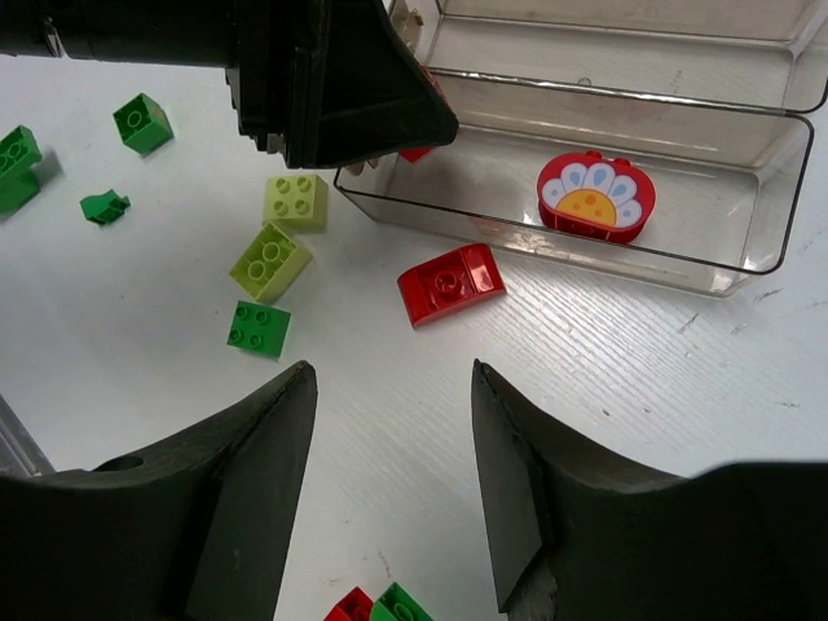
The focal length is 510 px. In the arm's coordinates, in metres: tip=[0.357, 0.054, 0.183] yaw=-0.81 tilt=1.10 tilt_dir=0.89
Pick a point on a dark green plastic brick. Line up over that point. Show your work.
Dark green plastic brick: at (401, 602)
Going straight down, the gripper lands at: (474, 398)
Gap right in the image ≈ -0.044 m
Gap up in the image ≈ -0.121 m
Image right, in the arm's axes = (cos(yaw), sin(yaw)) = (cos(-0.81), sin(-0.81)) = (0.689, -0.724)
Image up, in the arm's axes = (-sin(yaw), cos(yaw)) = (0.724, 0.689)
Move = gap right × image right + gap up × image up = -0.044 × (0.689, -0.724) + (-0.121) × (0.724, 0.689) = (-0.118, -0.052) m
Target = tip + move = (0.357, 0.054) + (-0.118, -0.052) = (0.239, 0.002) m
Length of the move = √((-0.118)² + (-0.052)²) = 0.129 m
Lined up before moving (within 0.02 m)? 0.129 ≥ 0.02, so no
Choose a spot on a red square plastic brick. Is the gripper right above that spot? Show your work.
Red square plastic brick: at (461, 278)
Going straight down, the gripper lands at: (474, 398)
Gap right in the image ≈ -0.005 m
Gap up in the image ≈ 0.072 m
Image right, in the arm's axes = (cos(yaw), sin(yaw)) = (cos(-0.81), sin(-0.81)) = (0.689, -0.724)
Image up, in the arm's axes = (-sin(yaw), cos(yaw)) = (0.724, 0.689)
Move = gap right × image right + gap up × image up = -0.005 × (0.689, -0.724) + 0.072 × (0.724, 0.689) = (0.049, 0.053) m
Target = tip + move = (0.357, 0.054) + (0.049, 0.053) = (0.406, 0.107) m
Length of the move = √(0.049² + 0.053²) = 0.072 m
Lined up (within 0.02 m)? 0.072 ≥ 0.02, so no
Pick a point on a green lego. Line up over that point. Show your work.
Green lego: at (142, 122)
Going straight down, the gripper lands at: (474, 398)
Gap right in the image ≈ -0.254 m
Gap up in the image ≈ 0.213 m
Image right, in the arm's axes = (cos(yaw), sin(yaw)) = (cos(-0.81), sin(-0.81)) = (0.689, -0.724)
Image up, in the arm's axes = (-sin(yaw), cos(yaw)) = (0.724, 0.689)
Move = gap right × image right + gap up × image up = -0.254 × (0.689, -0.724) + 0.213 × (0.724, 0.689) = (-0.021, 0.331) m
Target = tip + move = (0.357, 0.054) + (-0.021, 0.331) = (0.336, 0.385) m
Length of the move = √((-0.021)² + 0.331²) = 0.332 m
Lined up before moving (within 0.02 m)? 0.332 ≥ 0.02, so no
